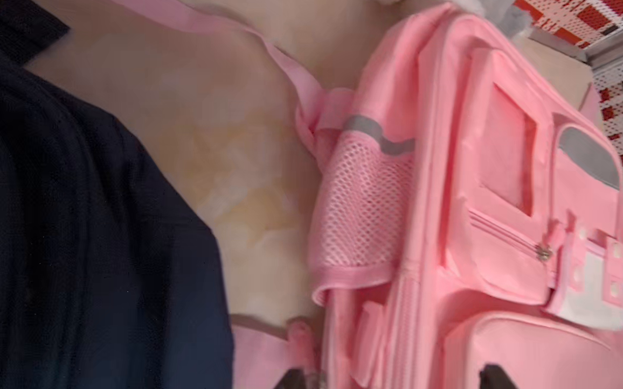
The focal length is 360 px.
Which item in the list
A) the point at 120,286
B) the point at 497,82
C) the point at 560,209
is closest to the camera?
the point at 120,286

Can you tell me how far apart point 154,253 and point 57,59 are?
0.351ft

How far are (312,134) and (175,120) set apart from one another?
78 mm

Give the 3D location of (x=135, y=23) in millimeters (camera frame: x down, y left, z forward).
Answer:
(-85, 90, 213)

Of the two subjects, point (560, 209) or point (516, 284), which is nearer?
point (516, 284)

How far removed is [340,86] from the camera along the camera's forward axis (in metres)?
0.262

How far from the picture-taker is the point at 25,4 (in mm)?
191

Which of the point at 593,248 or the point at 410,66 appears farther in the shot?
the point at 593,248

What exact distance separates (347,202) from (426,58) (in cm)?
10.3

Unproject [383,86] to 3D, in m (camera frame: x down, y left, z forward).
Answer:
(-0.061, -0.044, 0.211)

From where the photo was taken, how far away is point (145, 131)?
204 mm

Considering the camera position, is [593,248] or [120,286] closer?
[120,286]

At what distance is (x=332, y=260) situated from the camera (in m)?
0.187

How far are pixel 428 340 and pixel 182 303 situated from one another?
0.379 feet

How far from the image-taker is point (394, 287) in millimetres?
183

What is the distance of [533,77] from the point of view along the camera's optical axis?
24.7cm

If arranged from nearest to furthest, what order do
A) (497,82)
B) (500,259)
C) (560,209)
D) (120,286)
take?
(120,286), (500,259), (497,82), (560,209)

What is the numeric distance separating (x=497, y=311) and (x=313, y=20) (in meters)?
0.226

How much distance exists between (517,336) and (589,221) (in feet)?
0.459

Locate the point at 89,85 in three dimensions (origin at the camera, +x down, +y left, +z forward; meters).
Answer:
(-0.049, 0.103, 0.198)

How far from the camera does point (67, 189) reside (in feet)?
0.467

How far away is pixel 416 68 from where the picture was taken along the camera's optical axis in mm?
225

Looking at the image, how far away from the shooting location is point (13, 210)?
13.3 centimetres
